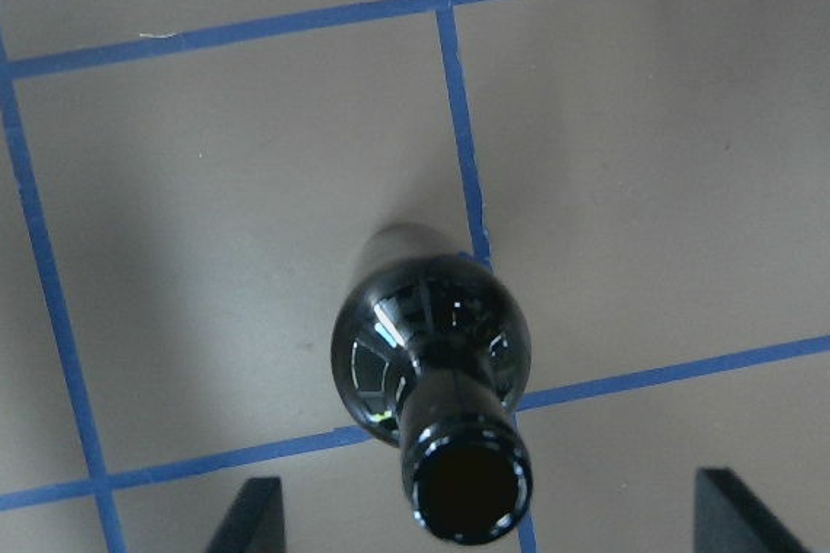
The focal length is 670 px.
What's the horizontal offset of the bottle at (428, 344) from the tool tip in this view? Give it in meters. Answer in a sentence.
The left/right gap between the gripper fingers and the bottle at (428, 344) measures 0.014 m left.
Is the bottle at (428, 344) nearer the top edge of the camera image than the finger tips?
Yes.
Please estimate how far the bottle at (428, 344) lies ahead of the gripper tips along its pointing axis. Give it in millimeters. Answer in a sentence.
The gripper's remaining advance to be level with the bottle at (428, 344) is 53 mm.
